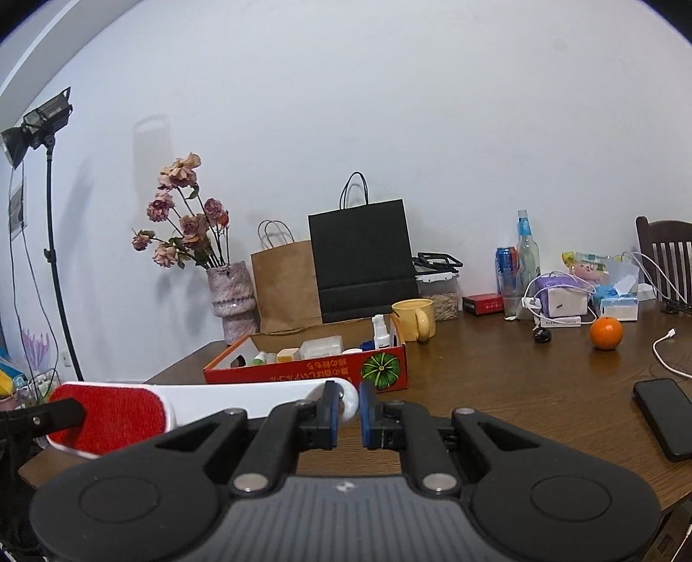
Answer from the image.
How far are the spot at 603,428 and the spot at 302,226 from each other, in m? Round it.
approx 0.89m
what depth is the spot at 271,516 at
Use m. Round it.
Somewhere near 0.05m.
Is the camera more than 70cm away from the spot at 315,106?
Yes
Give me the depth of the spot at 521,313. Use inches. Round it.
27in from the camera.
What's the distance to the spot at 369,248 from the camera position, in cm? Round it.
The spot at 369,248 sits about 81cm away.
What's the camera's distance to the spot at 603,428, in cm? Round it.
That's 26cm.
